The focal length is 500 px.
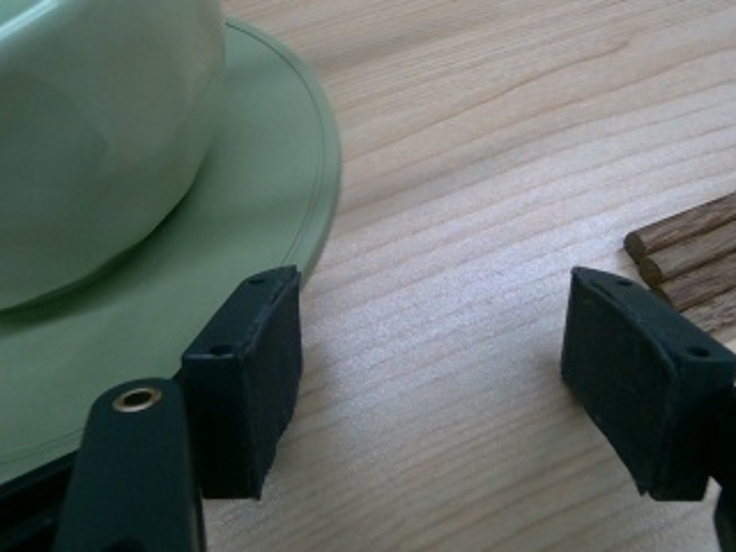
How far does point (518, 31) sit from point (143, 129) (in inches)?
5.17

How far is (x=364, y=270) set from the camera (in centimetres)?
12.1

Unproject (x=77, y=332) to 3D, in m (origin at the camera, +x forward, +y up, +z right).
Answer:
(0.115, -0.013, -0.066)

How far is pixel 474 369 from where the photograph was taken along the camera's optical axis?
107mm

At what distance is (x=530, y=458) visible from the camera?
97mm

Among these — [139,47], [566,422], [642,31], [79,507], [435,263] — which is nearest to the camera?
[79,507]

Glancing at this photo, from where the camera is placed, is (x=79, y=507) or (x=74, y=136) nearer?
(x=79, y=507)

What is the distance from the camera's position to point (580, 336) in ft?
0.279

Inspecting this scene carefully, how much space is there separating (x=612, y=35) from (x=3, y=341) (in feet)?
0.633

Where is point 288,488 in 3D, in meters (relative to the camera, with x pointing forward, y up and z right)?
(0.098, -0.042, -0.015)

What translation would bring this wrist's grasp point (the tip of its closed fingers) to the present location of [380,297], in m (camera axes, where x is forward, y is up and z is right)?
(0.004, 0.002, -0.010)

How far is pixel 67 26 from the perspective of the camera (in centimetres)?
6.2

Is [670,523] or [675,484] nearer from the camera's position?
[675,484]

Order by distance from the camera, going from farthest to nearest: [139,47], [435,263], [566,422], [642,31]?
1. [642,31]
2. [435,263]
3. [566,422]
4. [139,47]

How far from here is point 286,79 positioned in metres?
0.154

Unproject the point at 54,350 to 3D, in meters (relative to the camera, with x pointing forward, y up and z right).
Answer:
(0.113, -0.017, -0.070)

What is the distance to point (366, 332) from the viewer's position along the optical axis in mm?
113

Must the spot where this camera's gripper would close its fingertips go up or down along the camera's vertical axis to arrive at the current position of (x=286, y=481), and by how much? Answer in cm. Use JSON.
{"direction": "down", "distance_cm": 3.3}

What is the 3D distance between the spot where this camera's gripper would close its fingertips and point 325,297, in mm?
24

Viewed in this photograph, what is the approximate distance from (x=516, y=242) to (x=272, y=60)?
9.6cm

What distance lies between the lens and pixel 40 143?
0.071 metres

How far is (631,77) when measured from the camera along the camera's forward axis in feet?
0.489

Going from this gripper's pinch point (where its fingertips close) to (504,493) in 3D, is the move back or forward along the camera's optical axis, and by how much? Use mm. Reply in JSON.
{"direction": "back", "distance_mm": 19}

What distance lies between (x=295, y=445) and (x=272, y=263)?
0.141ft

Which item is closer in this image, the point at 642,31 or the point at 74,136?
the point at 74,136

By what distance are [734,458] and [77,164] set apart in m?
0.101

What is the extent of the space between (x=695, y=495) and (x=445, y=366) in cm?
5.1
